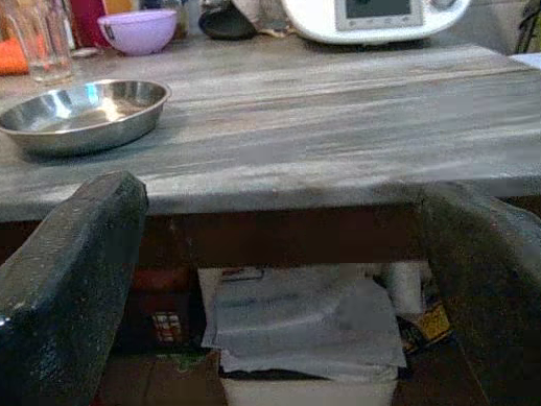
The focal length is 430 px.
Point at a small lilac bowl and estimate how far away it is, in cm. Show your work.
Pixel: (140, 32)
Edge pixels: (105, 37), (174, 29)
Size in the image = √((174 - 105)² + (37 - 29)²) = 69 px
Real size ≈ 12.0 cm
Depth = focal length · real size / size in the image = 430 · 12.0 / 69 = 74.8 cm
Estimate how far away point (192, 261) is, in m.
0.329
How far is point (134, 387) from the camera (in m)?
0.967
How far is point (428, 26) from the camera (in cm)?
59.2
